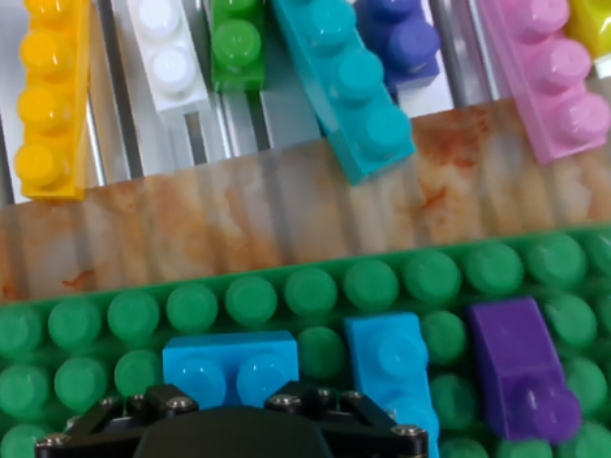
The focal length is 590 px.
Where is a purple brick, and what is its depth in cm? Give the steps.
Pixel: (519, 364)
Edges: (512, 299), (537, 438)
Size in pixels = sqrt((537 - 512)**2 + (438 - 299)**2) = 141 px
Actual size ~ 6.2 cm
Depth = focal length * actual size / size in pixels = 590 * 6.2 / 141 = 25.9 cm
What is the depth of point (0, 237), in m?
0.360
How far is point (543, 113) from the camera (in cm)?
33.4
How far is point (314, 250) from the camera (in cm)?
35.2
